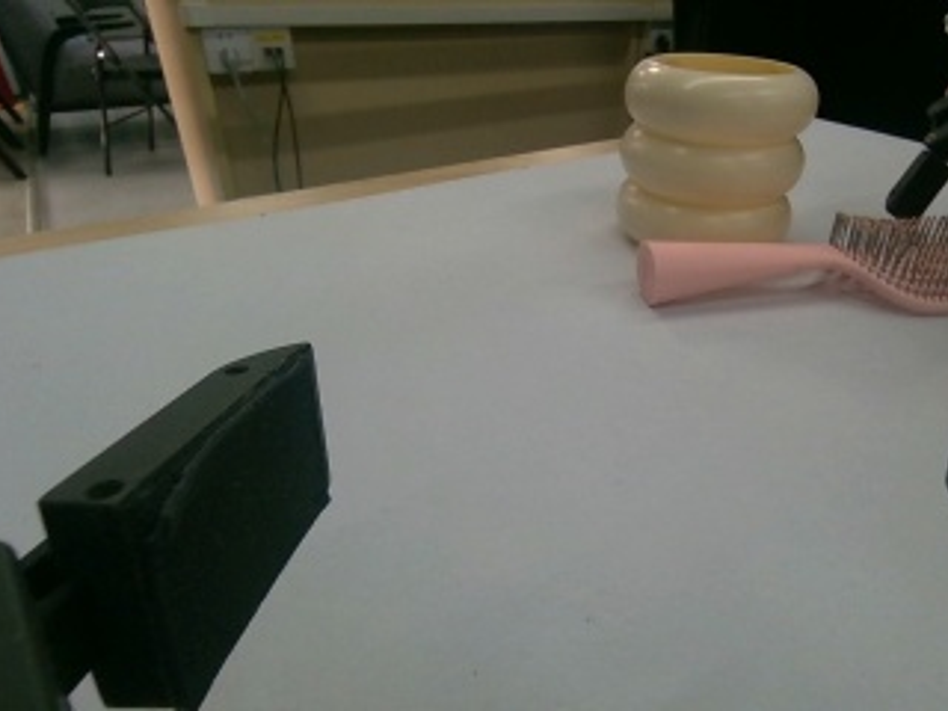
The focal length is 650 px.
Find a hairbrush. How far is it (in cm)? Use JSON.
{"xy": [928, 262], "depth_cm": 33.7}
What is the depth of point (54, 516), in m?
0.06
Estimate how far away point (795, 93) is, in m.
0.32
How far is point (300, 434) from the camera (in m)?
0.08
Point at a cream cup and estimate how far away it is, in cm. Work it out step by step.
Location: (718, 99)
Endpoints: (626, 99), (816, 99)
Size in pixels = 816 - 626 = 190 px
Actual size: about 9.6 cm
Depth = focal length * actual size / size in pixels = 650 * 9.6 / 190 = 32.8 cm
